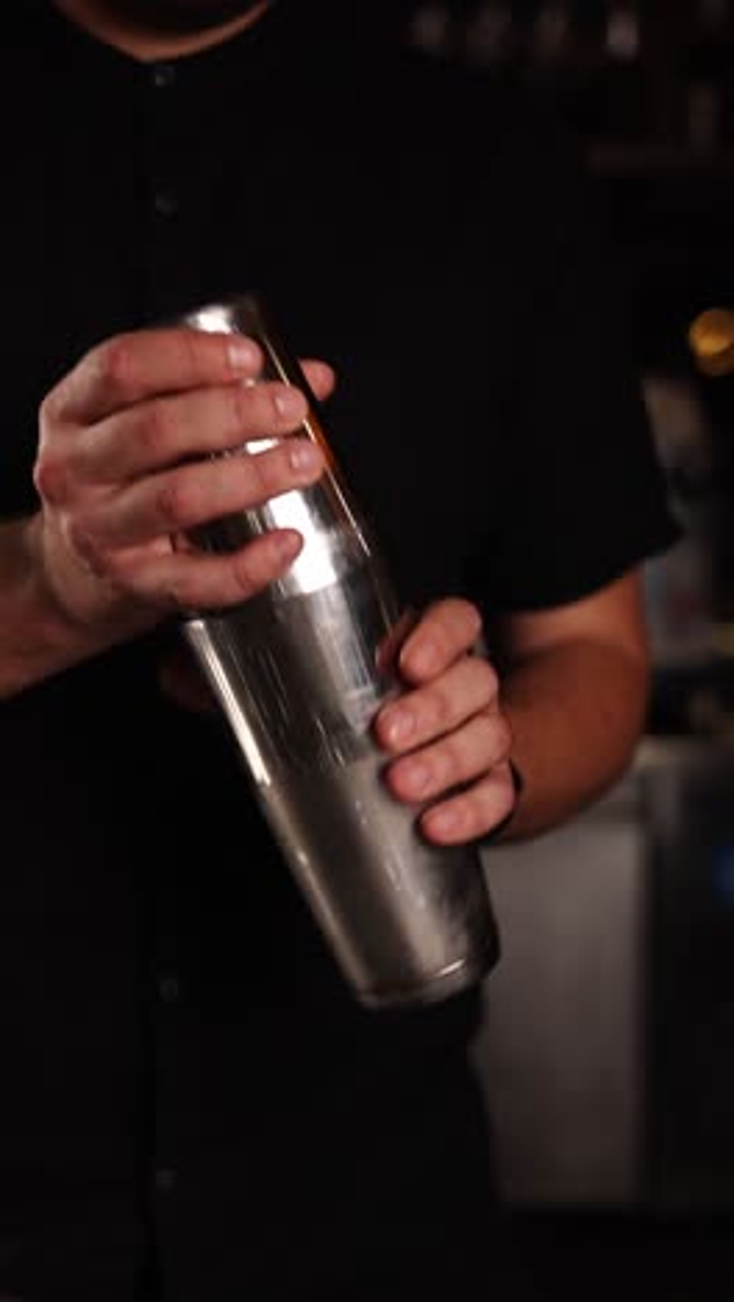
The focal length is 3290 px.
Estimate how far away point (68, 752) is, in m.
1.552
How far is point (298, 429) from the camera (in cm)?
122.2
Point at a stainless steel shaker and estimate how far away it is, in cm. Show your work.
Location: (323, 730)
Endpoints: (218, 307), (412, 1002)
Apparent size = sqrt((412 - 218)^2 + (1002 - 307)^2) = 722 px
Actual size ≈ 27.5 cm
Depth = focal length * actual size / apparent size = 3290 * 27.5 / 722 = 125.3 cm
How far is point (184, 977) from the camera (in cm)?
152.4
